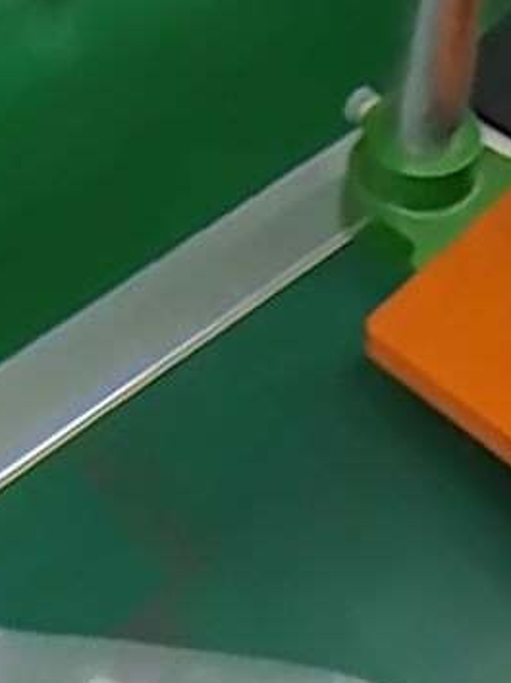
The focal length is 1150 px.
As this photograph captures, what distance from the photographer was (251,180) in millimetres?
793

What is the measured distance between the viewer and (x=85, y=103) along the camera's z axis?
2.562ft

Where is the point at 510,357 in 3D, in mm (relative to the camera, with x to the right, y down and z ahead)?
(82, 5, 369)

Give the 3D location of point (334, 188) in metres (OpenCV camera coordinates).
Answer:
(0.032, -0.061, 0.456)

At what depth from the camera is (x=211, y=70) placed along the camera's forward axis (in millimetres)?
765

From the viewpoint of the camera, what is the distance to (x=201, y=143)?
2.589 feet

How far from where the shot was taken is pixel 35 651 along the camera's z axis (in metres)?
0.347

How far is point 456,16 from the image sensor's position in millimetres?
368

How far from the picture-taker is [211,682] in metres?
0.344

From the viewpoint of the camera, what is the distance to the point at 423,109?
40.0cm

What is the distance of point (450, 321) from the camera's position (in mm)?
371
